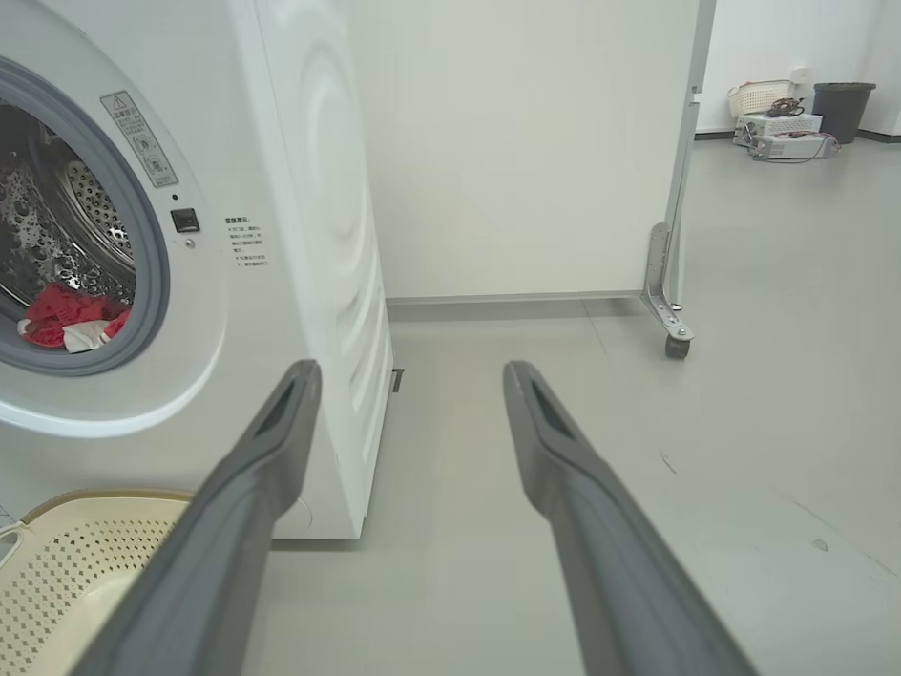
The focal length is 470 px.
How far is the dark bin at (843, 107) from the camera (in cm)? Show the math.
Actual size ≈ 26.6 cm
Endpoints: (843, 82), (843, 143)
Size in the image = 143 − 82 = 61 px
Depth = focal length × actual size / size in the image = 470 × 26.6 / 61 = 205.0 cm
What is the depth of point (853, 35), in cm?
205.4
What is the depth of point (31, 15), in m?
0.324
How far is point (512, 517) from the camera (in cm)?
65.1
